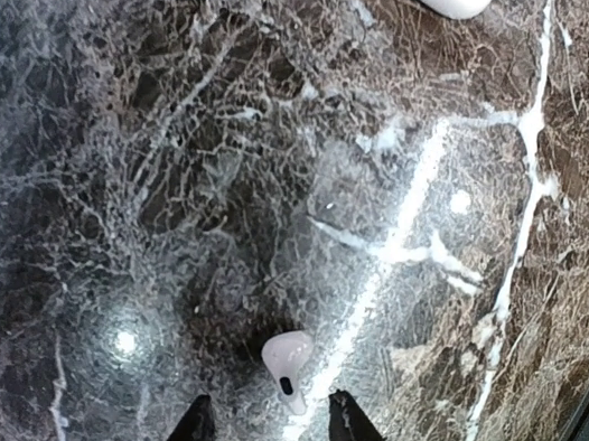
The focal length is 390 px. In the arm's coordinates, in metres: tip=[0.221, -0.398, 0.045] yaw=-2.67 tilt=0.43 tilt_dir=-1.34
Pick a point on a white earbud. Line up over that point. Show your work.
White earbud: pixel (288, 350)
Spot straight below the gripper: (264, 369)
Gap right in the picture ≈ 0.008 m
Gap up in the picture ≈ 0.006 m
Picture right, in the arm's axes = (cos(yaw), sin(yaw)) = (cos(-2.67), sin(-2.67)) = (-0.891, -0.454)
Picture up, in the arm's axes = (-sin(yaw), cos(yaw)) = (0.454, -0.891)
Move = gap right × picture right + gap up × picture up = 0.008 × (-0.891, -0.454) + 0.006 × (0.454, -0.891) = (-0.004, -0.009) m
New position = tip + move = (0.221, -0.398) + (-0.004, -0.009) = (0.217, -0.407) m
Distance to move = √((-0.004)² + (-0.009)²) = 0.010 m
Lined up already (within 0.02 m)? 0.010 < 0.02, so yes
